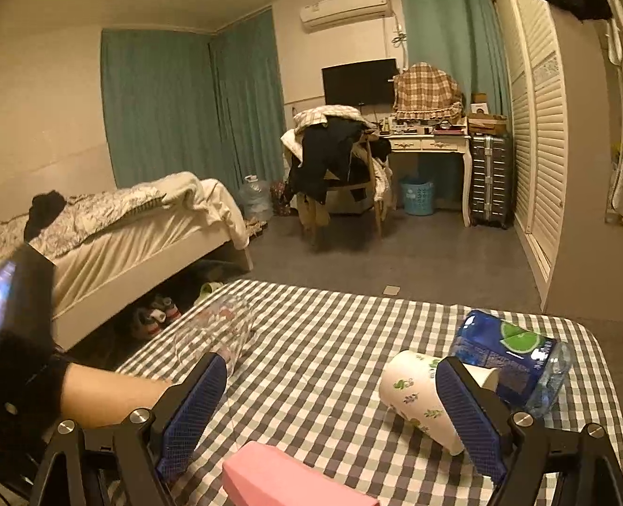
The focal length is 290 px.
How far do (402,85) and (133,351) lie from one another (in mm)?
2743

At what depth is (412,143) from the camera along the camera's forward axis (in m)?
2.054

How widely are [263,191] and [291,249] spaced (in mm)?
1032

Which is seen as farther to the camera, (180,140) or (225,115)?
(225,115)

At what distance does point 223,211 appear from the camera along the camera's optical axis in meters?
1.574

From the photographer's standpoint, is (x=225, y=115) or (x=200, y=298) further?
(x=225, y=115)

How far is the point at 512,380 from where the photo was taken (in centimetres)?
17.5

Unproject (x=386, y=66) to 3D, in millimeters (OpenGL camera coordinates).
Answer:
(642, 1731, -2229)

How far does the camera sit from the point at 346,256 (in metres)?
1.855

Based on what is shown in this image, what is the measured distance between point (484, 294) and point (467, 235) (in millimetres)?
808

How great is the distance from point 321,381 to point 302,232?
2165 millimetres

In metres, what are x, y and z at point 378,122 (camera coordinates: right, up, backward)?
(0.598, 1.235, -2.493)

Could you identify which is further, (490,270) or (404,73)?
(404,73)

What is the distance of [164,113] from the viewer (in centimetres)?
267.9

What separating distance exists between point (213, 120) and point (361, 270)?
288.8 cm

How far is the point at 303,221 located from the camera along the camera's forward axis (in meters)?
2.226

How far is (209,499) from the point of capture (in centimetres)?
15.8

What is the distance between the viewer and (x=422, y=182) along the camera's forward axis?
2.375 metres

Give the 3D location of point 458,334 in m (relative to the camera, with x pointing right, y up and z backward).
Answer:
(0.128, -0.070, -0.224)

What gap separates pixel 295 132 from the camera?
174.0 cm

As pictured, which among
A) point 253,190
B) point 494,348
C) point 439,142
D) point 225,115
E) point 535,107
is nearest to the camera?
point 494,348

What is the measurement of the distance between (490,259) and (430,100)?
143.9cm

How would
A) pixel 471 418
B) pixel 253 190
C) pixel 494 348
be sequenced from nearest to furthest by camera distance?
pixel 471 418 → pixel 494 348 → pixel 253 190
